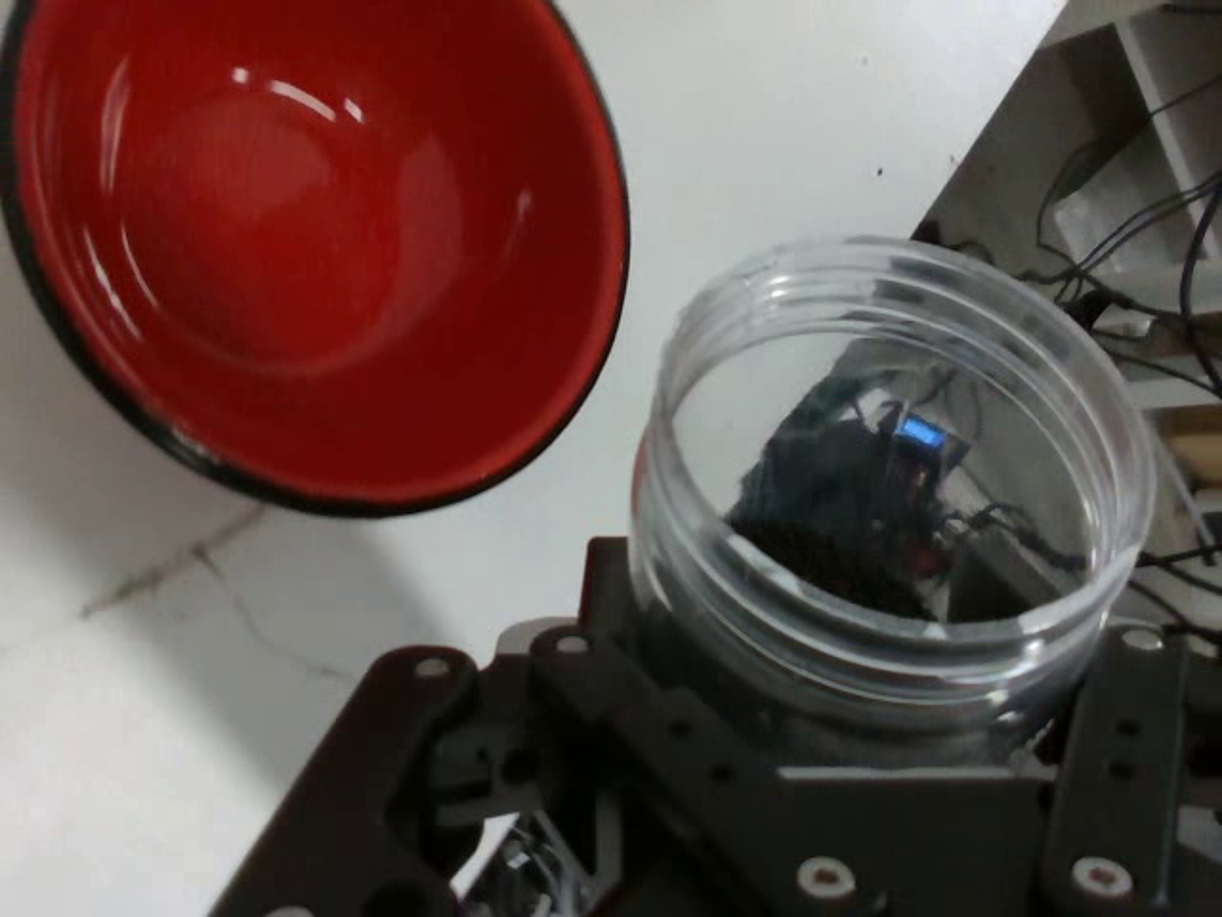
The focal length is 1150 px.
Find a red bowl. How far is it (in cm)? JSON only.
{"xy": [306, 230], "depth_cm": 31.8}
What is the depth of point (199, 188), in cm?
30.0
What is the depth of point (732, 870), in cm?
9.6
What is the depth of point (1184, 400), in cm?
151.6
